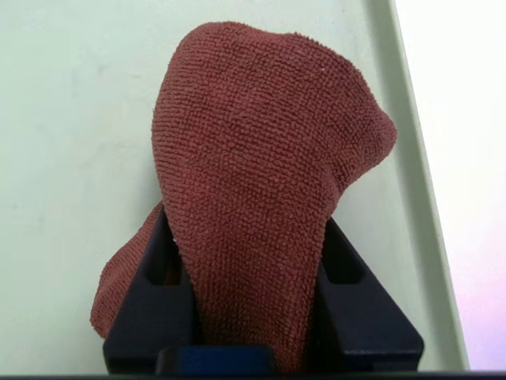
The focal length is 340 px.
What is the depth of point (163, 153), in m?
0.087
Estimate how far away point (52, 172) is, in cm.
17.0
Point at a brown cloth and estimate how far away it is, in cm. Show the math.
Pixel: (273, 128)
Edge pixels: (198, 310), (308, 38)
Span in the image = √((308 - 198)² + (310 - 38)²) = 293 px
Real span ≈ 7.0 cm
Depth = focal length · real span / span in the image = 340 · 7.0 / 293 = 8.1 cm
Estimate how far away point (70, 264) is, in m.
0.168
